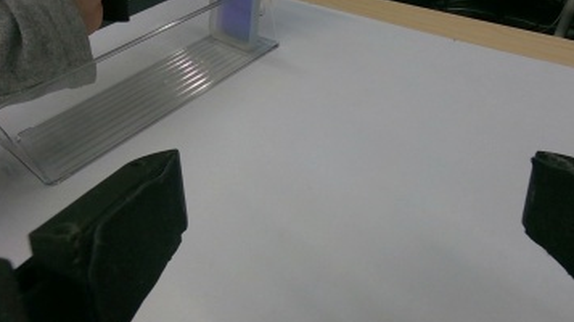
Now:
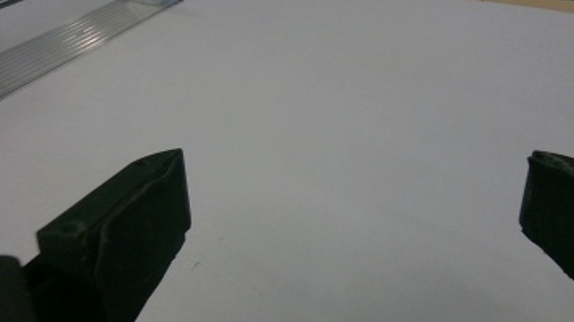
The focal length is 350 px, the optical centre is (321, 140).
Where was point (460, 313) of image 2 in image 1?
out of view
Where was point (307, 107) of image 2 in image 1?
[468, 271]
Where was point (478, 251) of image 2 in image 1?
out of view
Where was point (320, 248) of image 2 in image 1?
out of view
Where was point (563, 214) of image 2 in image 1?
on the gripper
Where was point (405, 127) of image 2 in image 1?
out of view
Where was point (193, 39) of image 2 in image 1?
[294, 110]
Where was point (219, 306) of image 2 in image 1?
out of view
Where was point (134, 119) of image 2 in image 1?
[221, 247]
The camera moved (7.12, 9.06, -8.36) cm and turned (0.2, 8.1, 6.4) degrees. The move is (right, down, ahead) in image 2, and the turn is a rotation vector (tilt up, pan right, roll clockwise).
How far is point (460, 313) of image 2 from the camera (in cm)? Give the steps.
Same point in image 1: out of view, so can't triangulate
Depth ≈ 16.3 cm
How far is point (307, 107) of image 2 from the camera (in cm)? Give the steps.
Same point in image 1: (468, 271)
Lens distortion: small
With the camera's turn undone = (468, 271) rotated by (-0.2, -8.1, -6.4) degrees = (426, 252)
Shift in y = 252 - 107 = 145 px
Pixels from centre = 252 - 140 = 112 px
Depth = (focal length × move down - pixels from centre × move ahead) / shift = (350 × 9.06 - 112 × (-8.36)) / 145 = (3171 - (-936.32)) / 145 = 4107.32 / 145 = 28.3 cm
